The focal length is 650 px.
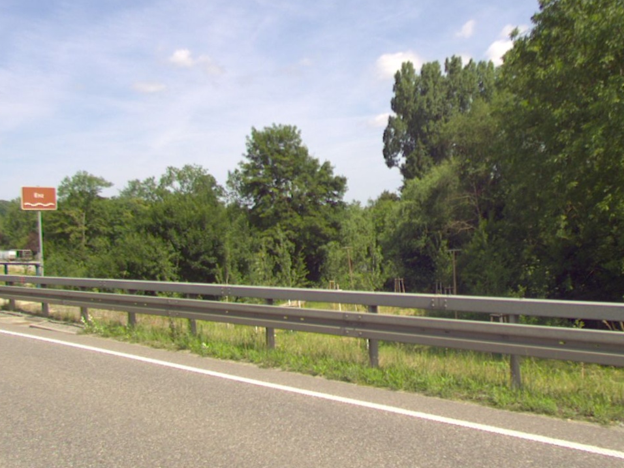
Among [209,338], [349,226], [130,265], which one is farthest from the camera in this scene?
[349,226]

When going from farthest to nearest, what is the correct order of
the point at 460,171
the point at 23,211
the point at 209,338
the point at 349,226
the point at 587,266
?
the point at 349,226
the point at 460,171
the point at 587,266
the point at 23,211
the point at 209,338

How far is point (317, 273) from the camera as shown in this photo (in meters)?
72.8

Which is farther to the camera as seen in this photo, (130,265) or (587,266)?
(130,265)

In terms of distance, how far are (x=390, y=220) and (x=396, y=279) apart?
9858 mm

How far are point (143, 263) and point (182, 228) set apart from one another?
5.06 meters

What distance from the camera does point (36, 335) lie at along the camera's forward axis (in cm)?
1237

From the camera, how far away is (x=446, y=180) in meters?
57.5

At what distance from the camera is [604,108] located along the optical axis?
2168 cm

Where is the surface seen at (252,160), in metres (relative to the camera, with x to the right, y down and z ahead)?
(-5.95, -7.21, 66.46)

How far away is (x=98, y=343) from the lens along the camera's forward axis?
11.1 meters

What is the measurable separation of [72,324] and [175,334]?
12.9 feet

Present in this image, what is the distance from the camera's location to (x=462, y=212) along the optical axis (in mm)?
54992

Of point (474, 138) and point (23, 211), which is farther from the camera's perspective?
point (474, 138)

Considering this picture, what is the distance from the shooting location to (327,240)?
6492 centimetres

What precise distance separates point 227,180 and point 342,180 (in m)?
11.5

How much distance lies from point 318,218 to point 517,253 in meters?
28.8

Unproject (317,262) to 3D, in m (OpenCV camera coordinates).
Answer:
(0.71, 3.15, 72.98)

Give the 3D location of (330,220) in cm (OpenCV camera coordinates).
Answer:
(193, -131, 6474)

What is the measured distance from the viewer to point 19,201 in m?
17.9

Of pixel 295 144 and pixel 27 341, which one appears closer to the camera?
pixel 27 341

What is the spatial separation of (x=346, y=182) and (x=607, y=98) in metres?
46.0

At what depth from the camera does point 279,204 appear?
62766mm
